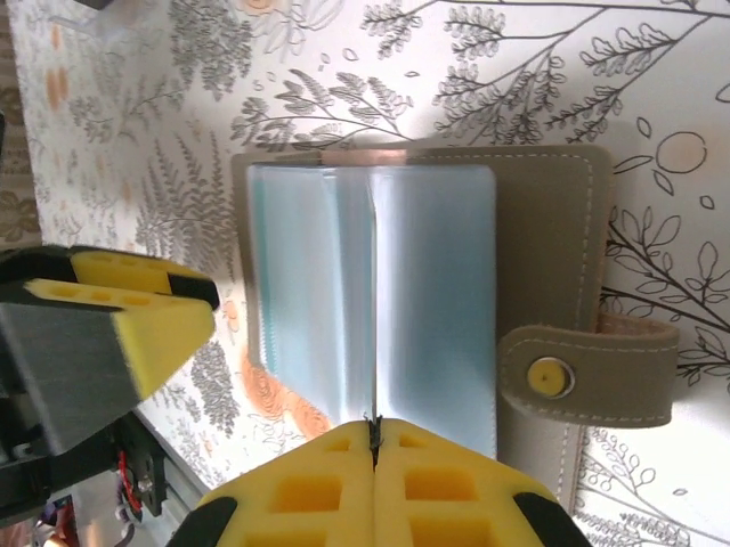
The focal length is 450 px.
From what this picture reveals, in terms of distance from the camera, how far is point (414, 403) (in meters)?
0.137

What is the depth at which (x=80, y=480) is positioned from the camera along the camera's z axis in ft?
1.301

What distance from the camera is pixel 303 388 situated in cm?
18.5

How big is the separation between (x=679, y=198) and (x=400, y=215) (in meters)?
0.067

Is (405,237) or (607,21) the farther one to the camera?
(405,237)

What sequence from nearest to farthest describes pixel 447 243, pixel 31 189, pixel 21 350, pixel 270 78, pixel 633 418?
pixel 633 418
pixel 447 243
pixel 21 350
pixel 270 78
pixel 31 189

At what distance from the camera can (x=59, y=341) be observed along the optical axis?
147mm

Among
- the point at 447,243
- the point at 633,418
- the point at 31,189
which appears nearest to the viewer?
the point at 633,418

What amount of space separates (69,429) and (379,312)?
11.8 centimetres

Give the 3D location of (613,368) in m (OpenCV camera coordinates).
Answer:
(0.051, 0.020, 0.093)

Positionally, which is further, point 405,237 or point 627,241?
point 405,237

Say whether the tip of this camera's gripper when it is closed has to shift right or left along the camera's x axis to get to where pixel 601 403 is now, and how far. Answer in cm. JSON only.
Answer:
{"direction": "right", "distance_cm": 4.9}

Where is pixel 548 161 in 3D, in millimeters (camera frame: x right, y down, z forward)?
(43, -27, 107)

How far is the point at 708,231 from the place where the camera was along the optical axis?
93 millimetres

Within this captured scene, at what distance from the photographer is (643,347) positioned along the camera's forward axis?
0.091 metres

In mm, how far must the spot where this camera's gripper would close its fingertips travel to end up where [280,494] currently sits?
30

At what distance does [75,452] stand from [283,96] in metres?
0.382

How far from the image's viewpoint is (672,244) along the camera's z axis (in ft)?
0.321

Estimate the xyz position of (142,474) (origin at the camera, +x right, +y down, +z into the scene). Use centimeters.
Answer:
(-20.0, 17.8, 38.9)

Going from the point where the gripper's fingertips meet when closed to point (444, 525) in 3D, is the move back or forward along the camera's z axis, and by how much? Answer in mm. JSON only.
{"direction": "back", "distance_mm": 36}

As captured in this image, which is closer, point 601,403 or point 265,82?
point 601,403

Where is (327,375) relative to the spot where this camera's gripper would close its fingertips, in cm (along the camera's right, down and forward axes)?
(-1.7, 0.3, 7.7)

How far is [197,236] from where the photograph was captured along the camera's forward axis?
258 millimetres

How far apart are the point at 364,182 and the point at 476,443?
8.4cm

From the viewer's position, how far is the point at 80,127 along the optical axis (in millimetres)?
381

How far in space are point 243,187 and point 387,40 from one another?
0.090m

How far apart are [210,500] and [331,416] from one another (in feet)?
0.377
